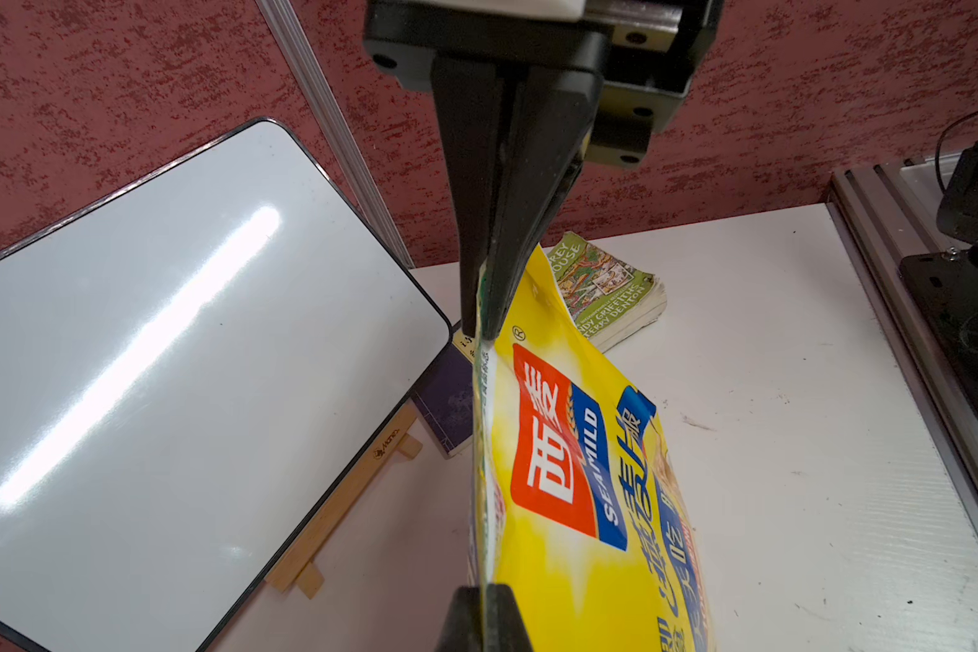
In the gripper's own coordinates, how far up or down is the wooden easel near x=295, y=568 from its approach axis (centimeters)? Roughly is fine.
22 centimeters down
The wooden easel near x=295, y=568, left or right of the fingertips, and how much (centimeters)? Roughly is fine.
16 centimeters to the left
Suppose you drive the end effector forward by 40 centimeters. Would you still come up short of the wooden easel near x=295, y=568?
No
